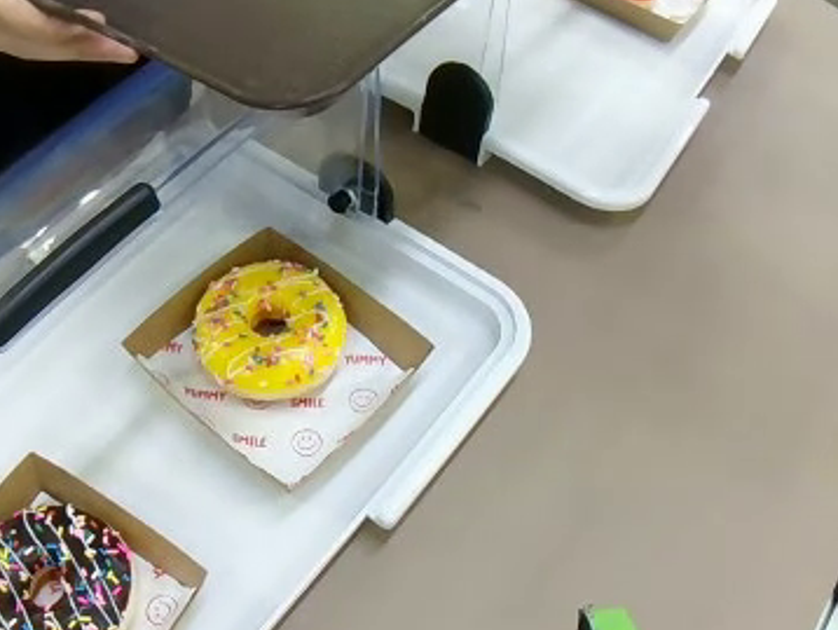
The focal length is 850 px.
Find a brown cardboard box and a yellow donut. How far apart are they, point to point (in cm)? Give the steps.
Brown cardboard box: at (399, 340), depth ≈ 51.7 cm
Yellow donut: at (270, 322), depth ≈ 51.8 cm
Offset in the image plane ≈ 8.0 cm
Depth offset = 51.8 − 51.7 = 0.1 cm
Distance = √(offset in the image plane² + depth offset²) = √(8.0² + 0.1²) = 8.0 cm
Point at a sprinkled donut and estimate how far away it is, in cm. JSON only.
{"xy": [50, 572], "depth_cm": 42.1}
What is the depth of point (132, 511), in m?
0.48
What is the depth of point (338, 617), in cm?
45.6
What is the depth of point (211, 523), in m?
0.48
